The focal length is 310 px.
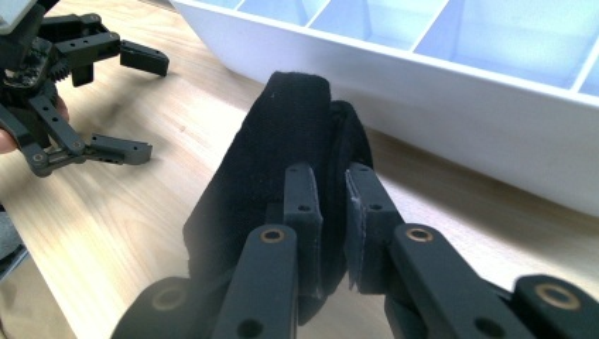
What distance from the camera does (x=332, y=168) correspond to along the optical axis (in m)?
0.10

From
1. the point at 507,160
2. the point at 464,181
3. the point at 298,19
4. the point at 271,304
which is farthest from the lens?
the point at 298,19

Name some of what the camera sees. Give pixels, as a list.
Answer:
- cloth (283, 163)

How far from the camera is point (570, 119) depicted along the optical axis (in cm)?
9.1

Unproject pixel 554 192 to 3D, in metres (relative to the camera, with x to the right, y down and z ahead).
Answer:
(0.111, 0.010, 0.132)

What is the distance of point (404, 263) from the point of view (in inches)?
2.51

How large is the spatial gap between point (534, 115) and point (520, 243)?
74 millimetres

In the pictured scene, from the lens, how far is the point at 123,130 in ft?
0.90

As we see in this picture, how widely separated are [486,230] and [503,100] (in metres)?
0.07

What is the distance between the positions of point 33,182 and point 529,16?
39.7cm

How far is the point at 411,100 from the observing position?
133 millimetres

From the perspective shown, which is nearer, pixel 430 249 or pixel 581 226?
pixel 430 249

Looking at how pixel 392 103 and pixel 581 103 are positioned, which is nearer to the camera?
pixel 581 103

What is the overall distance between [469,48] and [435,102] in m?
0.09

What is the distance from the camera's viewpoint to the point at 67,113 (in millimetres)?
238

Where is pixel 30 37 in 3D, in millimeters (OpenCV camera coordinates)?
(-176, -86, 200)

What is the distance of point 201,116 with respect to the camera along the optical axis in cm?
24.9

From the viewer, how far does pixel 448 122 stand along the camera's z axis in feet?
0.43
